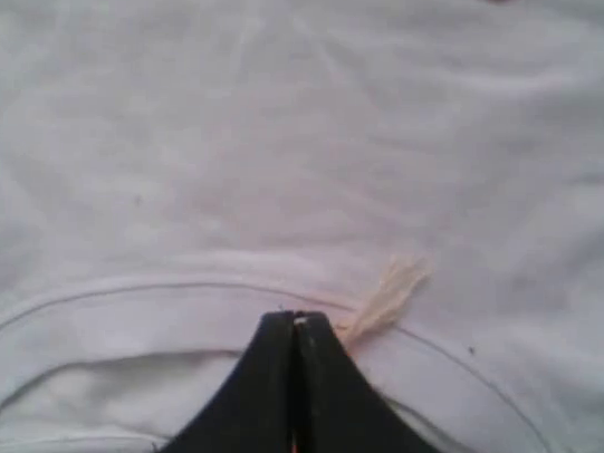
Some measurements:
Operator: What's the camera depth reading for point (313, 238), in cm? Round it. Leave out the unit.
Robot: 14
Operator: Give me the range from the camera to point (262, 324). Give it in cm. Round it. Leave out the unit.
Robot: 11
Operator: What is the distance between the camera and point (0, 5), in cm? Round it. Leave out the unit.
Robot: 12
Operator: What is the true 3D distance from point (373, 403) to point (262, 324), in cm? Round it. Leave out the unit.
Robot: 3
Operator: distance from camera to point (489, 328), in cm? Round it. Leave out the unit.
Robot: 15
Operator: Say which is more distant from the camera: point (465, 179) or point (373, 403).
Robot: point (465, 179)
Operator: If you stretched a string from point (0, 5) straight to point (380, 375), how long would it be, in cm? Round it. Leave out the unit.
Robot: 13
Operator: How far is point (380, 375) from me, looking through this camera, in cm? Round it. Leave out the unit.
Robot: 16
